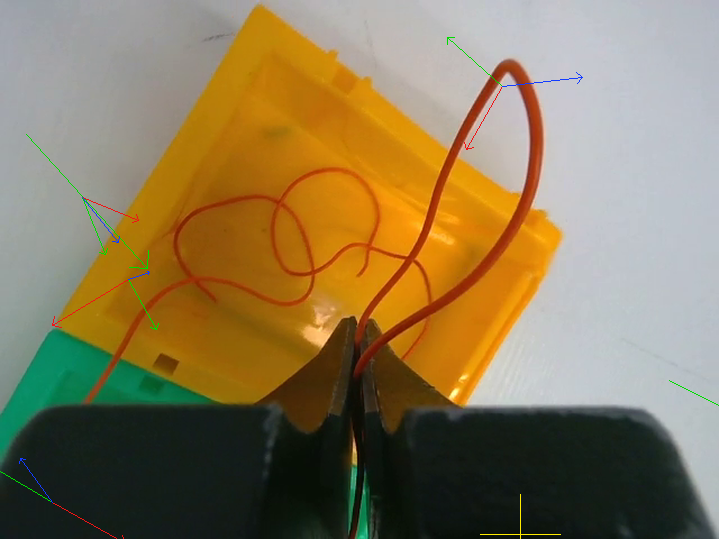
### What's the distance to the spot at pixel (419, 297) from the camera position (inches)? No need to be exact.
About 9 in from the camera.

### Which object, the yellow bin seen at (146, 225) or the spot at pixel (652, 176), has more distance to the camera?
The spot at pixel (652, 176) sits farther back.

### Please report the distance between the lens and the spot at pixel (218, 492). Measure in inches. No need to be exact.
Its depth is about 1 in.

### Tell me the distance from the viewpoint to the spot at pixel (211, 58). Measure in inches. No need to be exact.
8 in from the camera.

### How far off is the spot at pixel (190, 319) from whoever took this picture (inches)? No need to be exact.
Looks like 8 in.

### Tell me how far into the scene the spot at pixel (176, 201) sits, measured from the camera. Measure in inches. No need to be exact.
6 in or so.

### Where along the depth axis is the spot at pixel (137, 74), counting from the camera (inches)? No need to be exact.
Estimated at 8 in.

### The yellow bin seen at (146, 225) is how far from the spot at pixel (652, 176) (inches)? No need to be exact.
Close to 11 in.

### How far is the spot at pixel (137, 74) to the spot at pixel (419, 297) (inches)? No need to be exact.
It's about 7 in.

